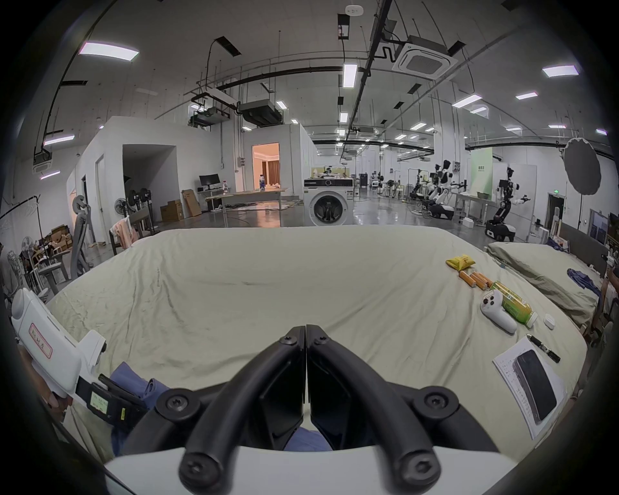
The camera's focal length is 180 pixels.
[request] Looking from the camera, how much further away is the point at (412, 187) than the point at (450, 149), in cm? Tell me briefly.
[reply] 192 centimetres farther.
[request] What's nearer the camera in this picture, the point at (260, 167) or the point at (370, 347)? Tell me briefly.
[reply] The point at (370, 347), by the look of it.
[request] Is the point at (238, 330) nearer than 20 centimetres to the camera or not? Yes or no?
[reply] no
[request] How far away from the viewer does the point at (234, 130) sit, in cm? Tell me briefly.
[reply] Estimated at 558 centimetres.
